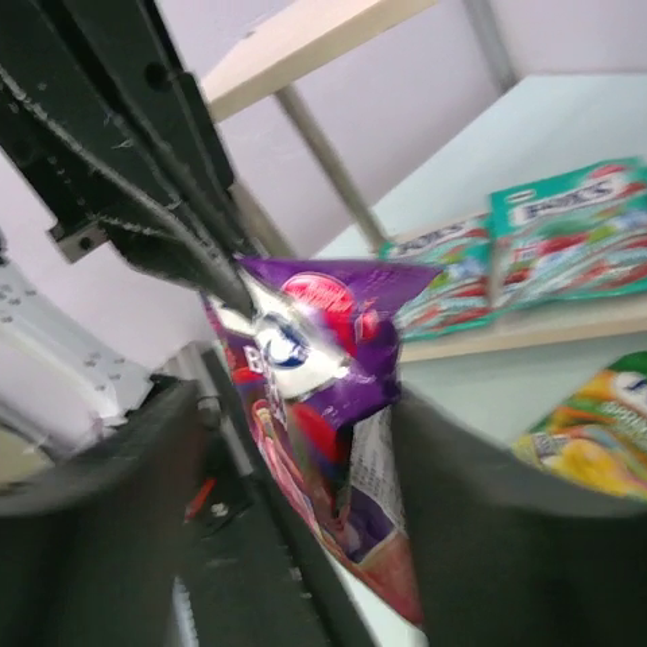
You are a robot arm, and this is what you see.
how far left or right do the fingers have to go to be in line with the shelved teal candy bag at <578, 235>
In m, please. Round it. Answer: 0.23 meters right
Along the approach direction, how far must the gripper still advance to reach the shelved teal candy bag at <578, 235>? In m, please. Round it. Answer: around 0.25 meters
